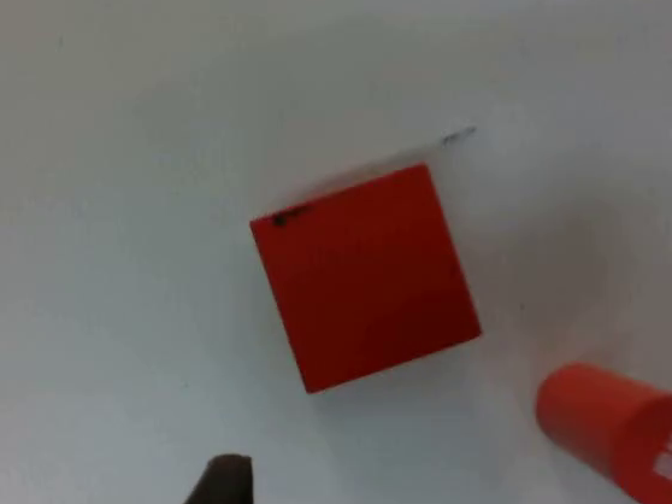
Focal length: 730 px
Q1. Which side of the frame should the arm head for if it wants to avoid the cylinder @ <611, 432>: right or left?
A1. left

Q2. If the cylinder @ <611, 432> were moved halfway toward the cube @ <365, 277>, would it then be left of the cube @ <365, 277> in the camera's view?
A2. no

